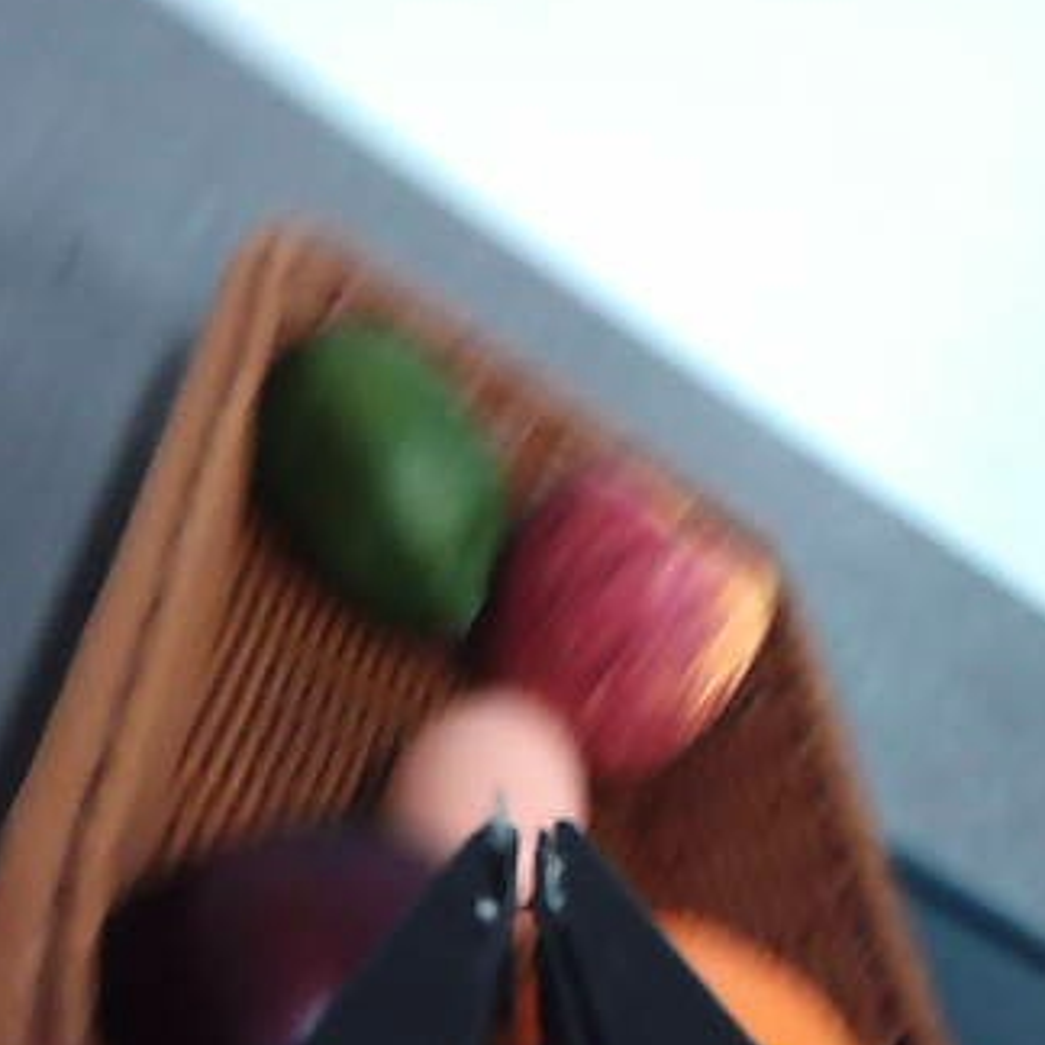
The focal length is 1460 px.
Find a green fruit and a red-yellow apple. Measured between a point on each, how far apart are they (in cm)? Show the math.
Green fruit: at (385, 482), depth ~ 35.7 cm
Red-yellow apple: at (627, 627), depth ~ 35.7 cm
Offset in the image plane ~ 6.9 cm
Depth offset = 35.7 - 35.7 = 0.0 cm
Total distance = sqrt(offset in the image plane**2 + depth offset**2) = sqrt(6.9**2 + 0.0**2) = 6.9 cm
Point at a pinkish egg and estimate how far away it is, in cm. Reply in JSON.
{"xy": [488, 766], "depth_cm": 30.3}
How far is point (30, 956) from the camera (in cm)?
18.1
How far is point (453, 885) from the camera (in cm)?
11.2
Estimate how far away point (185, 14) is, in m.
0.673
